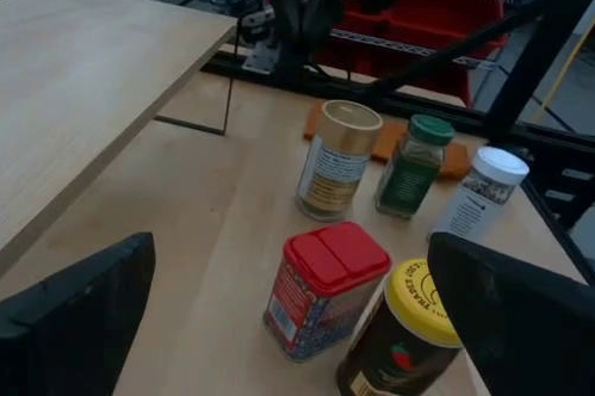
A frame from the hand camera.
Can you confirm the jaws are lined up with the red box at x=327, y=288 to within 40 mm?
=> no
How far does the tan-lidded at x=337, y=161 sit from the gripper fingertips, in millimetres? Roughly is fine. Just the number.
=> 259
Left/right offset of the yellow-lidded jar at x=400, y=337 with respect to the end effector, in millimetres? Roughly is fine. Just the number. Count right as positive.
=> 63
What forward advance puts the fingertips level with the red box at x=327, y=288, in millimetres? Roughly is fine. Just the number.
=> 97
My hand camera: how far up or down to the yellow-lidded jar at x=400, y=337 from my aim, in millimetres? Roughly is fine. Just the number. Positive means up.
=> -88
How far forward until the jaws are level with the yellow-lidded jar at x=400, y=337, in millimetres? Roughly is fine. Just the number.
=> 66
